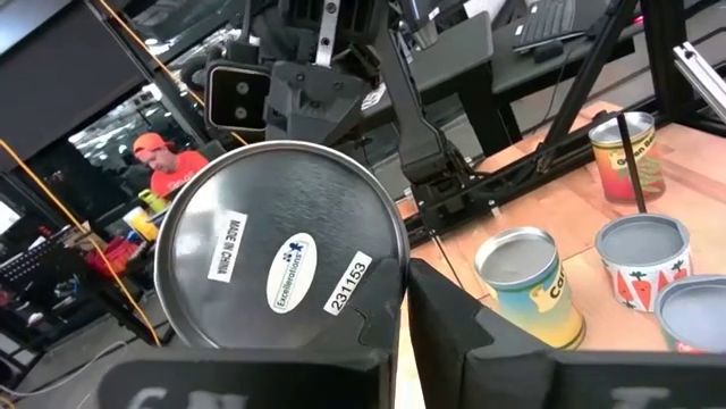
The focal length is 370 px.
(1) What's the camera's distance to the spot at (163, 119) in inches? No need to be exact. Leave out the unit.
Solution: 127
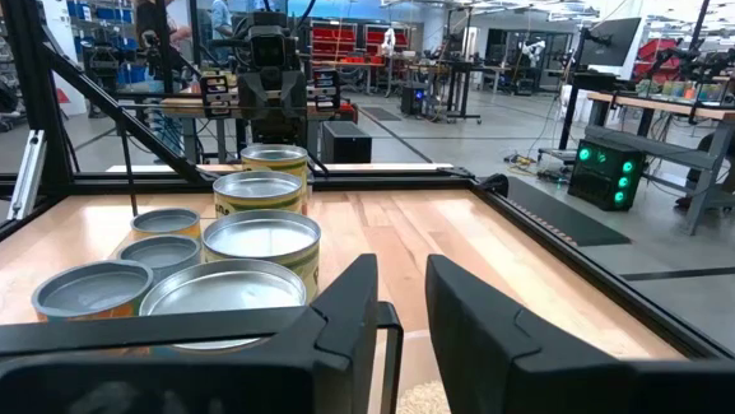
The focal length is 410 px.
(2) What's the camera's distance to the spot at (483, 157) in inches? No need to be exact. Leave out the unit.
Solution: 147
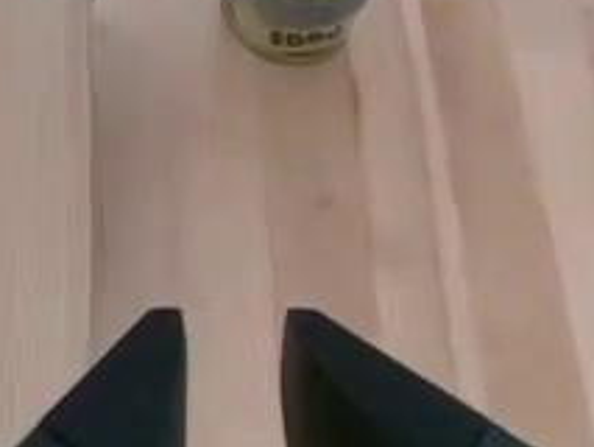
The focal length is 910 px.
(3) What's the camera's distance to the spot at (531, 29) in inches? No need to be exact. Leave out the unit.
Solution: 20
